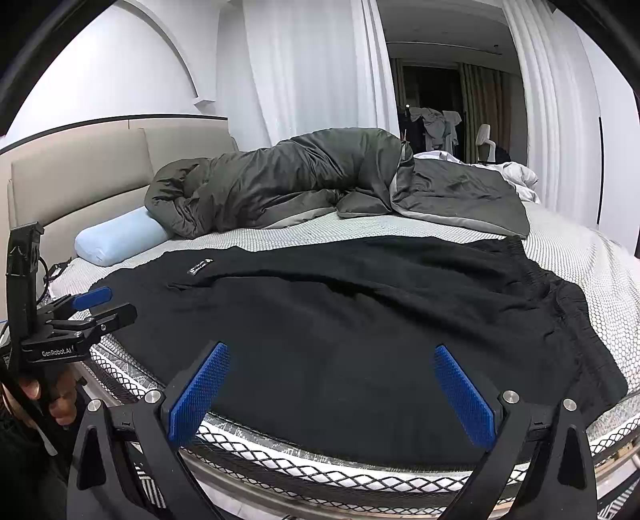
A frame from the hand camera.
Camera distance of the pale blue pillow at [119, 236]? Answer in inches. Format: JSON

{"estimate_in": 25}

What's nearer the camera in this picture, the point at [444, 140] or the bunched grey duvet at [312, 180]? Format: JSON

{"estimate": "bunched grey duvet at [312, 180]"}

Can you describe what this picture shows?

A gripper with blue-padded jaws faces a bed where a black garment is spread out in front of a rumpled grey duvet, with a light blue pillow near the headboard.

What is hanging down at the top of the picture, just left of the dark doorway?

A white curtain.

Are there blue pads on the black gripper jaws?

Yes, there are.

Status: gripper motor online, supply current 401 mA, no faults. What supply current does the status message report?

The reported supply current is 401 mA.

